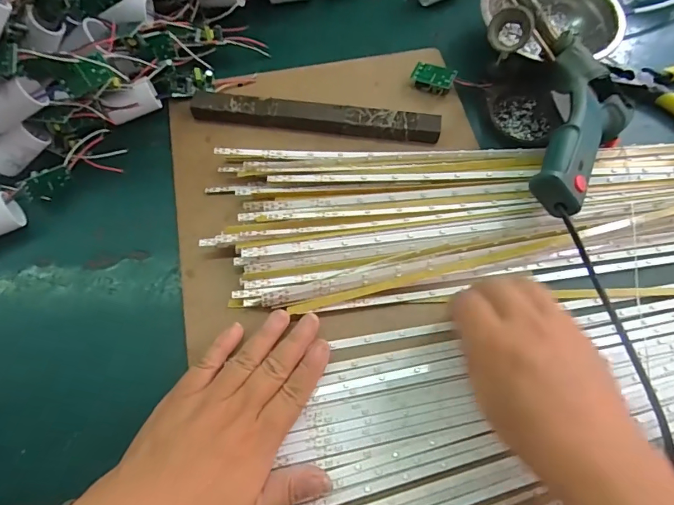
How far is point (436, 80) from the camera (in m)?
0.389
